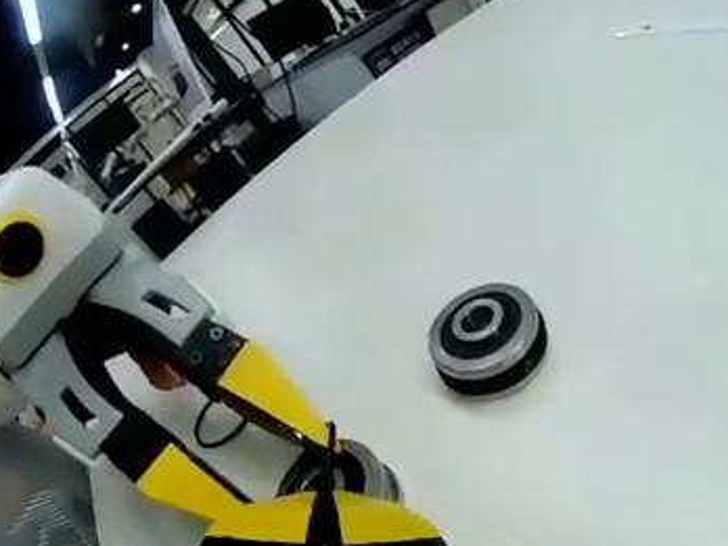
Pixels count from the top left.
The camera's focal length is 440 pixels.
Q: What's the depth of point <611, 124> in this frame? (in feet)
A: roughly 0.8 ft
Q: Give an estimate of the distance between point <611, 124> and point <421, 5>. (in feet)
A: roughly 7.3 ft
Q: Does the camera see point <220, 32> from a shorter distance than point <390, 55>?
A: no
